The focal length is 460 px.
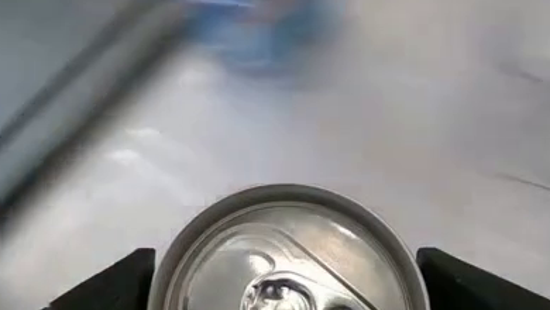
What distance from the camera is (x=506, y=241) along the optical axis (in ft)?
1.032

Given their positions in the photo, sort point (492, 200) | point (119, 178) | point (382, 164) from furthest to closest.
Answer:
1. point (119, 178)
2. point (382, 164)
3. point (492, 200)

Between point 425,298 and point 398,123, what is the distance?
311 mm

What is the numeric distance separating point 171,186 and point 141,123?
87 millimetres

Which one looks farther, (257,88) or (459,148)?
(257,88)

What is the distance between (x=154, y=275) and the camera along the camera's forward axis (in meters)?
0.095

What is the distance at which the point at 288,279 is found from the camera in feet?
0.299

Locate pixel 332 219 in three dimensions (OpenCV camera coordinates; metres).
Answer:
(0.012, 0.014, 0.101)

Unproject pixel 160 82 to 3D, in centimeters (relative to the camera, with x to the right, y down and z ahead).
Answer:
(-11.9, -7.4, 47.4)

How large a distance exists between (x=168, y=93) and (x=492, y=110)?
29.5cm

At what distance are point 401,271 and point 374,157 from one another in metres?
0.284

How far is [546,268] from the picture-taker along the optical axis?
0.981 ft

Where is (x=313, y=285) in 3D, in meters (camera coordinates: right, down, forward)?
(0.008, 0.027, 0.091)

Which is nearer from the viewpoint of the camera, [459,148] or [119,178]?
[459,148]

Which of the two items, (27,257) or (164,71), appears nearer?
(27,257)

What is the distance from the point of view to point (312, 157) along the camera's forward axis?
0.385 m

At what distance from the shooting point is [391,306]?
91 millimetres

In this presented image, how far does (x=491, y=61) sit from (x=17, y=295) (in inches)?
17.64

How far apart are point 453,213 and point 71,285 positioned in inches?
11.87

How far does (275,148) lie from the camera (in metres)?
0.398

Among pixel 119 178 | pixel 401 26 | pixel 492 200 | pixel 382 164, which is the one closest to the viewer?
pixel 492 200

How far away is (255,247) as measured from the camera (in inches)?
3.78

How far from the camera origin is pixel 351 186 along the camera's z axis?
0.361 m
